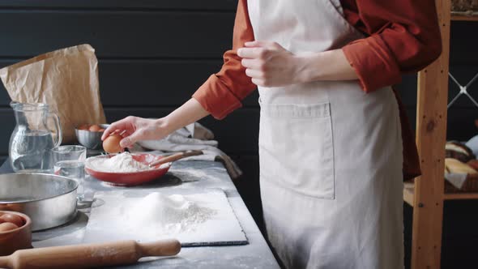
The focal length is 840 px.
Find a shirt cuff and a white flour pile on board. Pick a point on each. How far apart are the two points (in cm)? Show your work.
Shirt cuff: pixel (372, 64), depth ≈ 170.6 cm
White flour pile on board: pixel (165, 214), depth ≈ 173.9 cm
Gap across the image ≈ 52.3 cm
Depth gap = 173.9 - 170.6 = 3.3 cm
Distance = √(gap across the image² + depth gap²) = √(52.3² + 3.3²) = 52.4 cm
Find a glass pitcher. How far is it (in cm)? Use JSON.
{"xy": [33, 138], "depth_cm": 208.4}
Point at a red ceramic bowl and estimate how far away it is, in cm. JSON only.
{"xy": [133, 175], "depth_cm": 209.6}
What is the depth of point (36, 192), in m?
1.81
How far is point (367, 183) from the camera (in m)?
1.78
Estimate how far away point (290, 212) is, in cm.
191.2
